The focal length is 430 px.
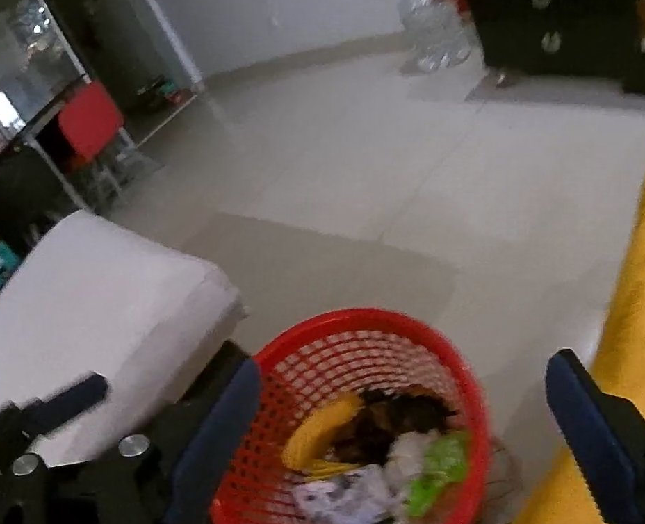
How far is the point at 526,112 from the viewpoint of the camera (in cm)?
106.4

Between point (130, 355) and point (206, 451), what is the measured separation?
1.235 ft

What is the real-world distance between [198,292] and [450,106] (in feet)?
3.65

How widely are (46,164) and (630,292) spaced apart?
227.6cm

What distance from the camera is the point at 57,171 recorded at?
1.86 metres

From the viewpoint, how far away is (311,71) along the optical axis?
7.273ft

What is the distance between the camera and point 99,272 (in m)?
0.58

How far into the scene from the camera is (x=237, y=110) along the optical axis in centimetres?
237.6

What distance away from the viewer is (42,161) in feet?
5.76

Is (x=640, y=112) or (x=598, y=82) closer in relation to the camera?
(x=640, y=112)

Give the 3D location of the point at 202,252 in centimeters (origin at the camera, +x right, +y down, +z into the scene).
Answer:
(-40.2, -2.9, 139.6)

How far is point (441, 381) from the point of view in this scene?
29.8cm

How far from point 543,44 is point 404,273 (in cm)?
78.1

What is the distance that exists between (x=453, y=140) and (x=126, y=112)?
407.4 centimetres

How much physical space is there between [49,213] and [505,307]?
215.5cm

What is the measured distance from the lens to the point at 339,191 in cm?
122.8

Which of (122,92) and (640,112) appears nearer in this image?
(640,112)

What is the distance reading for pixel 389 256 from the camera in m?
0.95

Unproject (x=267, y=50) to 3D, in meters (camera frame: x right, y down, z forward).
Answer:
(-0.407, -1.355, 2.544)

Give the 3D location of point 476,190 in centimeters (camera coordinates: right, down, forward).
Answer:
(35.9, -16.8, 95.5)

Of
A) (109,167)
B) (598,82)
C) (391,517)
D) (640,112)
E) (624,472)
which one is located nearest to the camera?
(624,472)

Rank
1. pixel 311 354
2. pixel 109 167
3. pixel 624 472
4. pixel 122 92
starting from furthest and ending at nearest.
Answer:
pixel 122 92
pixel 109 167
pixel 311 354
pixel 624 472

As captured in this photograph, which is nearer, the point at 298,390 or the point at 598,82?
the point at 298,390
